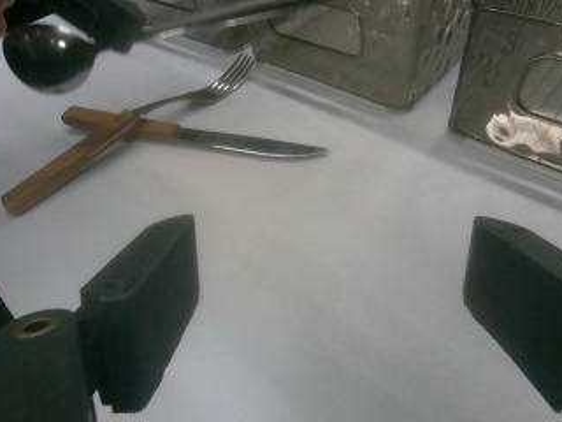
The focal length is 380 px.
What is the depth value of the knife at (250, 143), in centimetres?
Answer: 25.4cm
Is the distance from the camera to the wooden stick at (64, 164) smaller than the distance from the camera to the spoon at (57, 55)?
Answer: No
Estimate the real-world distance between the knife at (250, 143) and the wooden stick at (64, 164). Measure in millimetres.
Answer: 119mm
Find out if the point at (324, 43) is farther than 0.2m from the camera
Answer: Yes
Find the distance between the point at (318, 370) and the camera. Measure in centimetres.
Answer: 15.6cm
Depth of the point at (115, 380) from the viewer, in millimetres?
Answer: 69mm
